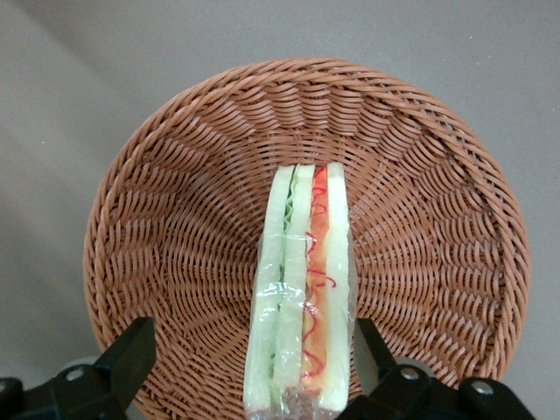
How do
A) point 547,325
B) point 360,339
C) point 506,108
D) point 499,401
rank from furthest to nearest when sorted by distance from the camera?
point 547,325 → point 506,108 → point 360,339 → point 499,401

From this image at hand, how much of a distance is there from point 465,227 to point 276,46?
0.616ft

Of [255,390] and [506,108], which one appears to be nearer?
[255,390]

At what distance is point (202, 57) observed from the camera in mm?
256

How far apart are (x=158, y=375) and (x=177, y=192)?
140mm

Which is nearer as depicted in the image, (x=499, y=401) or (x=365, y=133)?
(x=499, y=401)

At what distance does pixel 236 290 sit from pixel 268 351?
0.359ft

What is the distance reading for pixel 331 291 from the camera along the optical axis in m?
0.18

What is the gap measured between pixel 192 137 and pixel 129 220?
2.97 inches

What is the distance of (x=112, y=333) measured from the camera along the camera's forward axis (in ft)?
0.80

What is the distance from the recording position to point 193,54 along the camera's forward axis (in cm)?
25.6

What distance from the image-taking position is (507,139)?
0.25 m

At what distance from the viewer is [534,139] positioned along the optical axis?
0.825 feet

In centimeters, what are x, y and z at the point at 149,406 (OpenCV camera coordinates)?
(-9.7, 14.0, 24.5)

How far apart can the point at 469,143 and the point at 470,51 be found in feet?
0.30

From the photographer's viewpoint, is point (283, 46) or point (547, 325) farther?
point (547, 325)

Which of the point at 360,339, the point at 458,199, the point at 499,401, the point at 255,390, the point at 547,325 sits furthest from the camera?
the point at 547,325

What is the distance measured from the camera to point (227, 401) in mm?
272

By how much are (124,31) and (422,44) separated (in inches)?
8.78

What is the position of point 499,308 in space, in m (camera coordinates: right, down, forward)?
(0.142, 0.061, 0.220)

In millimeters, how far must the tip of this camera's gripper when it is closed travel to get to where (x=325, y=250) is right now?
55

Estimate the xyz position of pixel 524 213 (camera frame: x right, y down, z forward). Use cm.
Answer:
(18.7, -0.1, 26.0)

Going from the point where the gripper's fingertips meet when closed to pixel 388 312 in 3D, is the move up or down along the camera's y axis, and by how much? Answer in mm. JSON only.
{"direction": "down", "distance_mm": 24}

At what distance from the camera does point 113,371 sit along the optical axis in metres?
0.11

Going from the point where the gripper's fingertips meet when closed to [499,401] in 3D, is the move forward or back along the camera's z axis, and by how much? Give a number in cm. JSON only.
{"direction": "back", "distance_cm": 7.3}

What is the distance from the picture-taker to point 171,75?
0.26m

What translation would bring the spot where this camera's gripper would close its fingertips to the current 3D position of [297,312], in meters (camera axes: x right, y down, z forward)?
(0.020, -0.003, 0.008)
